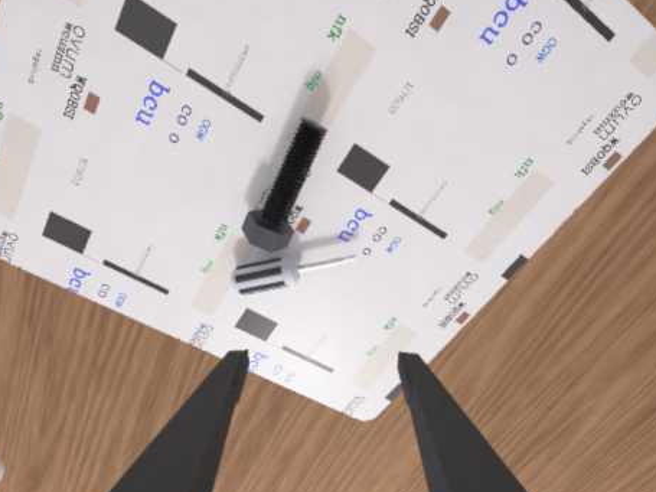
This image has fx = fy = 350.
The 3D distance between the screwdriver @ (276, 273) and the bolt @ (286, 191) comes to 6.4 cm.
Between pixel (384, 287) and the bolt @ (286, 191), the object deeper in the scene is pixel (384, 287).
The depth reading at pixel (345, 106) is 23.3 cm.
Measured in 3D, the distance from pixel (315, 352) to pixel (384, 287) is 9.0 cm.
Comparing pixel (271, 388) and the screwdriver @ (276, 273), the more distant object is pixel (271, 388).
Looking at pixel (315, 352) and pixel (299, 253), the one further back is pixel (315, 352).
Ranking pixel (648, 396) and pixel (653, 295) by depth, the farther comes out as pixel (648, 396).
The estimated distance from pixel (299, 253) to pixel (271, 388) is 14.9 cm.
